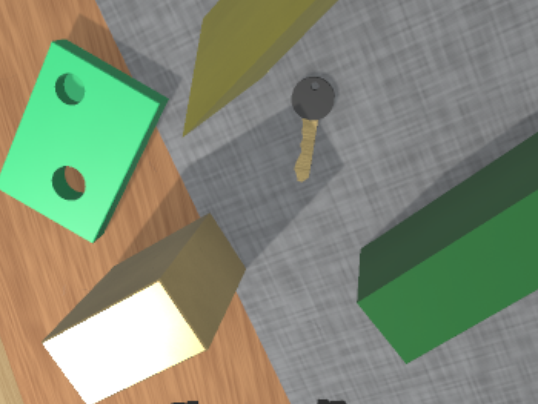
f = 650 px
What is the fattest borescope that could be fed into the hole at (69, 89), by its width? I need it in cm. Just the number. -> 1.6
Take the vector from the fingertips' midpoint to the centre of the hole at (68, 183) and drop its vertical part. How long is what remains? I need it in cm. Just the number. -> 13.8
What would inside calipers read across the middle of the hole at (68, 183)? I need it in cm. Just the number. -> 1.9
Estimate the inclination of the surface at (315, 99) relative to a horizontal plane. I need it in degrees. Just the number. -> 1
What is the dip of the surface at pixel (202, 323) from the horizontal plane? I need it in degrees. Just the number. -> 90
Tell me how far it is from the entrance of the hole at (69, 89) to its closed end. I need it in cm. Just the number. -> 1.0
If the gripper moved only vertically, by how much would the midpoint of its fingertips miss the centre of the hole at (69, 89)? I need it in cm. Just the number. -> 13.3
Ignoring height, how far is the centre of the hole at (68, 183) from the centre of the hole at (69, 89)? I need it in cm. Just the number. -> 4.9
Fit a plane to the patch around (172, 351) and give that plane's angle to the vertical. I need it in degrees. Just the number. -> 90
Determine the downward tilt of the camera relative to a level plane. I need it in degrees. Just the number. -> 70
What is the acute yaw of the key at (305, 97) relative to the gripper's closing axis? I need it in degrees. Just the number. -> 89
